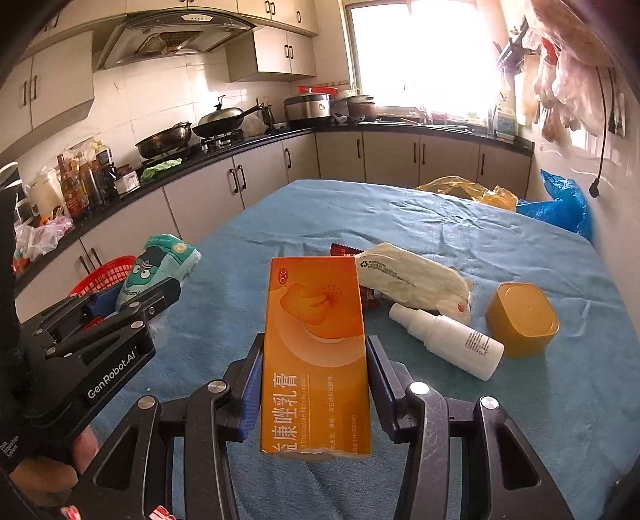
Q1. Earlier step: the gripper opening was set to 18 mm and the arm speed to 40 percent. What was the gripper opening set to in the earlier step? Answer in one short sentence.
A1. The gripper opening was set to 18 mm.

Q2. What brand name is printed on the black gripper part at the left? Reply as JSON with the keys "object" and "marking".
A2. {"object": "black gripper part", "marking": "GenRobot"}

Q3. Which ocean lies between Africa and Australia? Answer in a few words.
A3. The Indian Ocean

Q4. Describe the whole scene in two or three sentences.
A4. This is a kitchen with pale cabinets, a dark countertop, a stove with pans and a bright window. In front is a table with a blue cover, holding an orange box, a bottle, a yellow container and some packets. Black gripper parts reach in from the bottom and left.

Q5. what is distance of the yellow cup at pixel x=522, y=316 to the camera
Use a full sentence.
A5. The estimated depth of the yellow cup at pixel x=522, y=316 from the camera is 0.147 m.

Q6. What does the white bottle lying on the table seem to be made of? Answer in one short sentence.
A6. The white bottle seems to be made of plastic.

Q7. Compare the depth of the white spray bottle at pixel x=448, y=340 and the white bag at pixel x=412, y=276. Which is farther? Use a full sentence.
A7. Between the white spray bottle at pixel x=448, y=340 and the white bag at pixel x=412, y=276, the more distant from the lens is the white bag.

